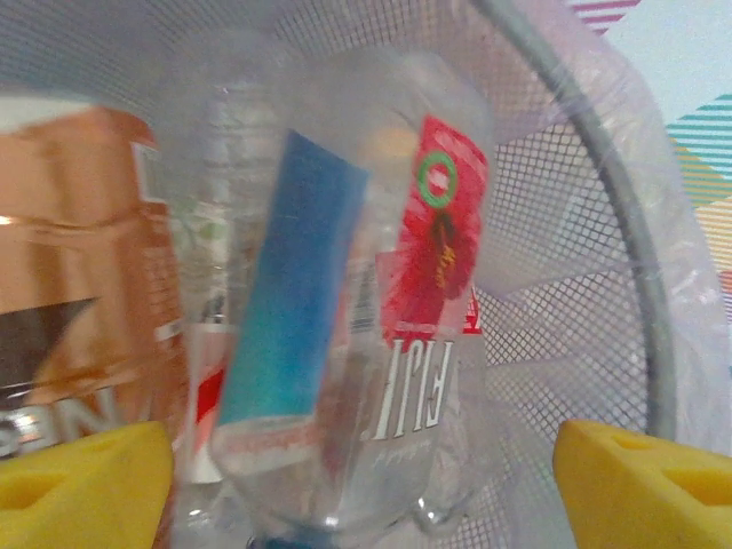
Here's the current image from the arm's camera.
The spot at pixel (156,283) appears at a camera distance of 0.108 m.
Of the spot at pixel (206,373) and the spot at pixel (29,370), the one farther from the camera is the spot at pixel (206,373).
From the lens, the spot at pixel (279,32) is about 0.173 m away.
